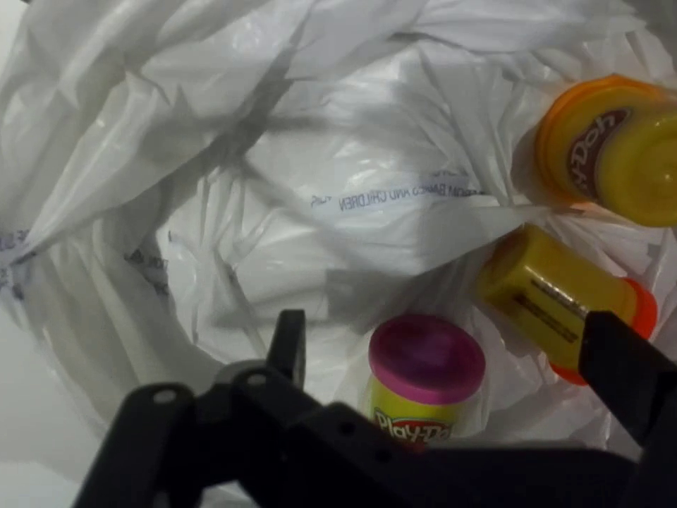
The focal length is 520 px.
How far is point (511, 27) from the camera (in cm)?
18.3
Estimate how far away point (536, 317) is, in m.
0.204
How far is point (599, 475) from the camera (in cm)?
8.9
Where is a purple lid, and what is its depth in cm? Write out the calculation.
Location: (425, 357)
Edges: (370, 341), (482, 378)
Apparent size = √((482 − 370)² + (378 − 341)²) = 118 px
Physical size ≈ 5.0 cm
Depth = focal length × physical size ÷ apparent size = 520 × 5.0 ÷ 118 = 22.0 cm
